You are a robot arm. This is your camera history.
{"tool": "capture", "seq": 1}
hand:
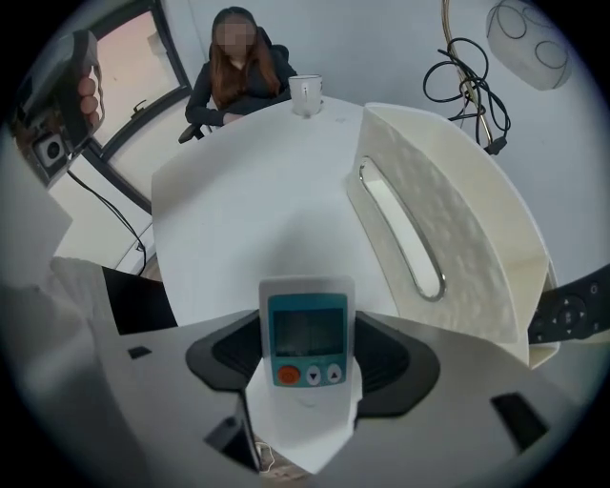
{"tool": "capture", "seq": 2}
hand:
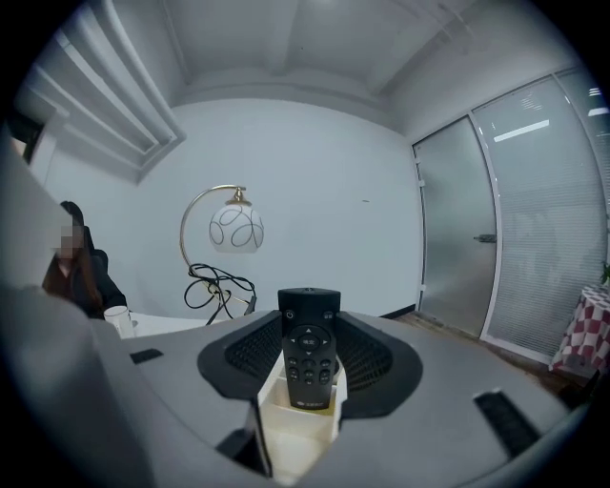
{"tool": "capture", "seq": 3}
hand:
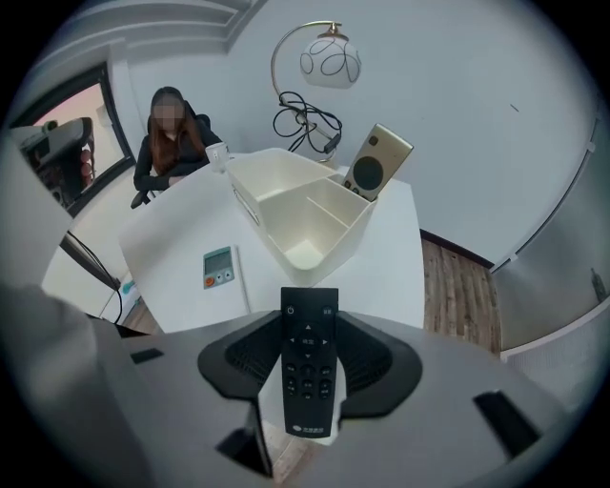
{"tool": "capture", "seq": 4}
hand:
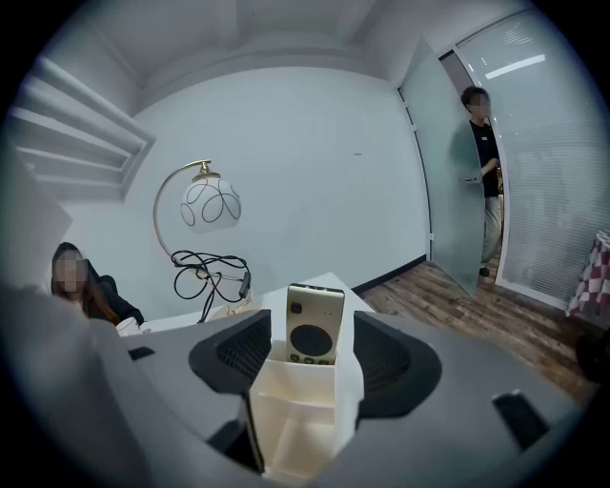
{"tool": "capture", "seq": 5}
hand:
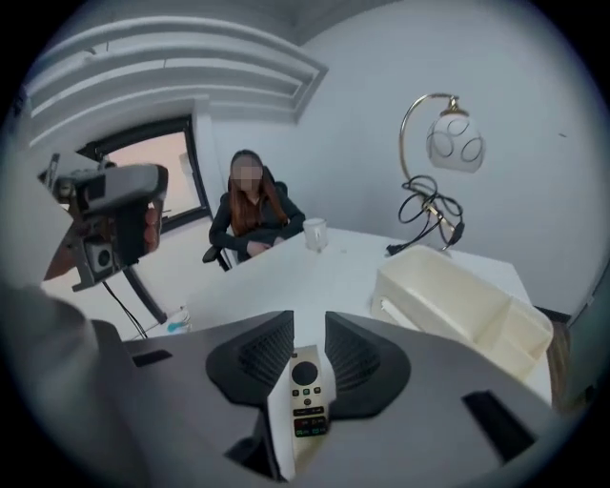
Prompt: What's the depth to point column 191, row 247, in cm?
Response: 116.5 cm

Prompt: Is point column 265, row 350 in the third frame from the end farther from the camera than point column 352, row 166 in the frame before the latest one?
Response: no

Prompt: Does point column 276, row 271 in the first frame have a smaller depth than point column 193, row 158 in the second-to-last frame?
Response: yes

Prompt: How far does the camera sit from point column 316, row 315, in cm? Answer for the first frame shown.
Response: 8.2 cm

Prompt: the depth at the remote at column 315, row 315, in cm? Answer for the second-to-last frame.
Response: 9.8 cm

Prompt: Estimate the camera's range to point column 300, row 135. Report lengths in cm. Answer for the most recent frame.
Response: 138.2 cm

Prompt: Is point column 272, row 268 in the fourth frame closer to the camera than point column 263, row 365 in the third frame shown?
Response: no

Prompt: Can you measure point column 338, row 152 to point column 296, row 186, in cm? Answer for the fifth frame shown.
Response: 59.4 cm

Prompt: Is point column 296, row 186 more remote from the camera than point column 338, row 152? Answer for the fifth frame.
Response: yes

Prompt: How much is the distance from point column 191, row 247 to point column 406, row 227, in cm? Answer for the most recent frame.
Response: 195.4 cm

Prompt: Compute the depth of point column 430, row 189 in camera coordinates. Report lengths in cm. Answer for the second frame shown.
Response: 143.3 cm

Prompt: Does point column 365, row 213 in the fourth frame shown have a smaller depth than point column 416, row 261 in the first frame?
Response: no

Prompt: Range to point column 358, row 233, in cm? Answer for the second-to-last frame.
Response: 132.9 cm

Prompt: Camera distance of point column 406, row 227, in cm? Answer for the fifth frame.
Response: 105.8 cm

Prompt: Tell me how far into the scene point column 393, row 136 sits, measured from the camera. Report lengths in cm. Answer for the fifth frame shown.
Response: 83.3 cm

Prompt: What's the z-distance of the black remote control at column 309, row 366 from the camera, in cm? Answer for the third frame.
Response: 10.0 cm

